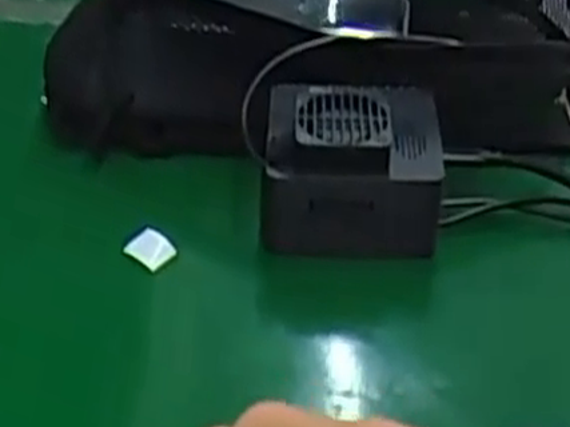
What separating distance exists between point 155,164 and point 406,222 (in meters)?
0.144

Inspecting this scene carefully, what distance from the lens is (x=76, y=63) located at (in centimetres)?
46.9

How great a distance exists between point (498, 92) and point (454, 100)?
2.5 centimetres

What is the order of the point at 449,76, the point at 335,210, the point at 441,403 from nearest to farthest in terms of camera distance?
the point at 441,403 < the point at 335,210 < the point at 449,76

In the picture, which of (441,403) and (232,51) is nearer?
(441,403)

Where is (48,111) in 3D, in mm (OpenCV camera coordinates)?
(-115, -50, 499)

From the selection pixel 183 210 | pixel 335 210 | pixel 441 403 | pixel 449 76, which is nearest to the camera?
pixel 441 403

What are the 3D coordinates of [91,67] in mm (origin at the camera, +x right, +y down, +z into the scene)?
(-90, -68, 471)

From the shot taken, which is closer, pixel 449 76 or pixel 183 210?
pixel 449 76

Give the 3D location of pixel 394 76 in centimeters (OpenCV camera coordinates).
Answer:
(5.1, -6.4, 46.6)

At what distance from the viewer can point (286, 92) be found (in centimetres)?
47.5

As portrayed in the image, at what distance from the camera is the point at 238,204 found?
52.8 centimetres

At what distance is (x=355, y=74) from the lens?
18.27 inches

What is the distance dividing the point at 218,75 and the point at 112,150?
64mm

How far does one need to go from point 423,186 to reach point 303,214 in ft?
0.173

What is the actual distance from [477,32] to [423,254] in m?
0.231

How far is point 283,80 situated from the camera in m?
0.473

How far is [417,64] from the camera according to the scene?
1.515 feet

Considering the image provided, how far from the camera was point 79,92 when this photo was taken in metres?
0.478

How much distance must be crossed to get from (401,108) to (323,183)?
2.49 inches

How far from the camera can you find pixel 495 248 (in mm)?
462

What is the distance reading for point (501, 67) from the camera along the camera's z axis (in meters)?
0.483

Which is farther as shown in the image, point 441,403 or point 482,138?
point 482,138
